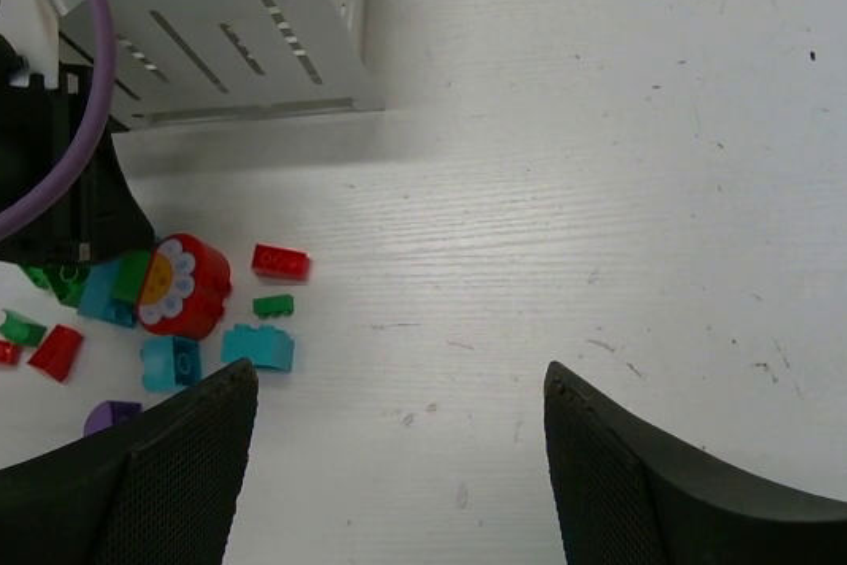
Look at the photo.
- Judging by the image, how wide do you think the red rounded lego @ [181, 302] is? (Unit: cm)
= 4.7
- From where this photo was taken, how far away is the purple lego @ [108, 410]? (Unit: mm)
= 366
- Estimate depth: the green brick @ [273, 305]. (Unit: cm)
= 38.7
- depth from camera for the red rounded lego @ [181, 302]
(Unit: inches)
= 14.6
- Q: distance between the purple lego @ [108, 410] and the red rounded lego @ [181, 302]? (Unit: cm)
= 7.7
